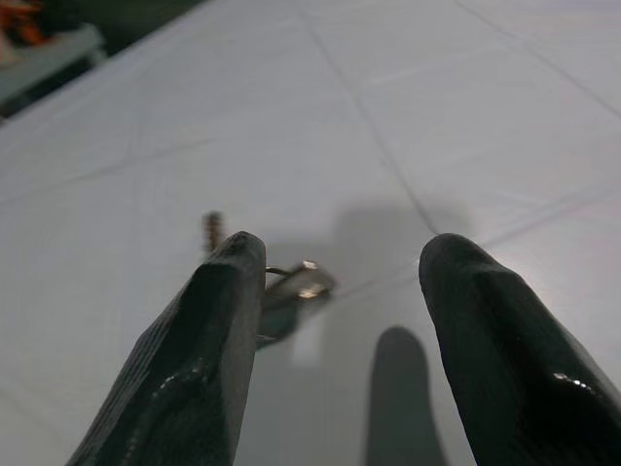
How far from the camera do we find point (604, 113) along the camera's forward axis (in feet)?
0.574

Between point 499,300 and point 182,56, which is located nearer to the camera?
point 499,300

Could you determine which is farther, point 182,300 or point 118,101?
point 118,101

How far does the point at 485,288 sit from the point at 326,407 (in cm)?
5.8

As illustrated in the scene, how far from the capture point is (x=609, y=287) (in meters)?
0.119

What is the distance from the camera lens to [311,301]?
12.8 centimetres

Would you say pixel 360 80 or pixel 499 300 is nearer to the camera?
pixel 499 300

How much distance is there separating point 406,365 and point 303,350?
0.099ft

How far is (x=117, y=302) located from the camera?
5.31 inches

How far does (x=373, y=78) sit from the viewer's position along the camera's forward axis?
0.703 feet

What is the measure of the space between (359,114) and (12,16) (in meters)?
1.060

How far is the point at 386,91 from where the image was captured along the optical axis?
0.670 ft

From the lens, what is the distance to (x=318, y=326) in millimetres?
123

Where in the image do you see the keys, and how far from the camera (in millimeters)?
(293, 282), 121 millimeters

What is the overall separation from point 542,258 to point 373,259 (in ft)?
0.184

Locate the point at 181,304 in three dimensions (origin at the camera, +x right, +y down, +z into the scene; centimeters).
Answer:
(-2.2, 1.2, 6.8)

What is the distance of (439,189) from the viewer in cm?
15.5

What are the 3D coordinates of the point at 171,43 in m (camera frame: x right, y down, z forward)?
(-0.097, -0.132, 0.269)
